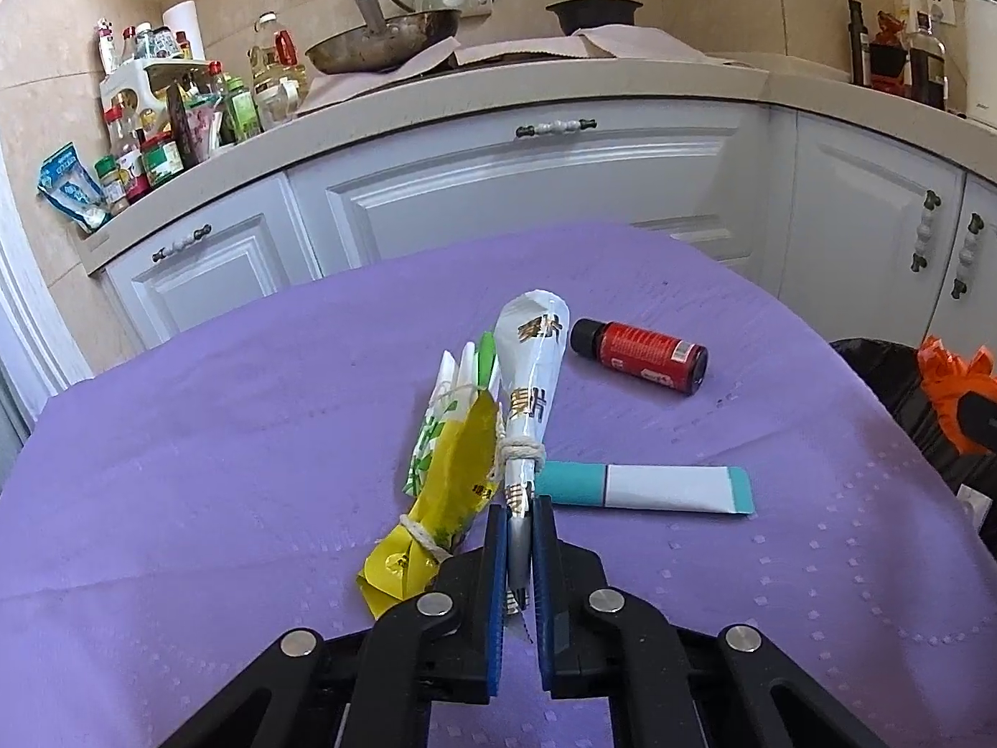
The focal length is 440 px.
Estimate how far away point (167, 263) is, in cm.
50.9
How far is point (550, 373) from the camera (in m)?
0.139
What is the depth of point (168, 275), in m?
0.521
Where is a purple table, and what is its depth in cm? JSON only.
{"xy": [225, 428], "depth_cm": 23.5}
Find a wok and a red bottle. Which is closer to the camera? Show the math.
Wok: pixel (383, 40), depth ≈ 53.1 cm
Red bottle: pixel (645, 356), depth ≈ 20.3 cm
Compare the depths: 20.3 < 53.1
Closer to the camera: red bottle
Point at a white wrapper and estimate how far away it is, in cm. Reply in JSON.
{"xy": [530, 385], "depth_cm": 13.3}
